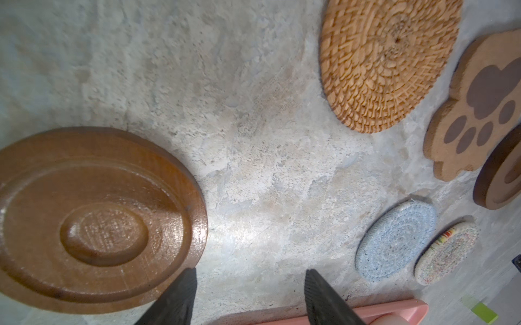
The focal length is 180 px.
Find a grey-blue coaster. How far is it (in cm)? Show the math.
Location: (399, 235)
Endpoints: (360, 275), (431, 204)
Span in the image = √((431 - 360)² + (275 - 204)²) = 100 px
Real span ≈ 10.6 cm
Depth = focal length · real span / span in the image = 180 · 10.6 / 100 = 19.1 cm
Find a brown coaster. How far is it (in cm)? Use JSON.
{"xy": [104, 226], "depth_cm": 10.1}
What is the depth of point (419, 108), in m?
0.150
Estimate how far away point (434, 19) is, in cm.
11.7
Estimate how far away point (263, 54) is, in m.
0.100
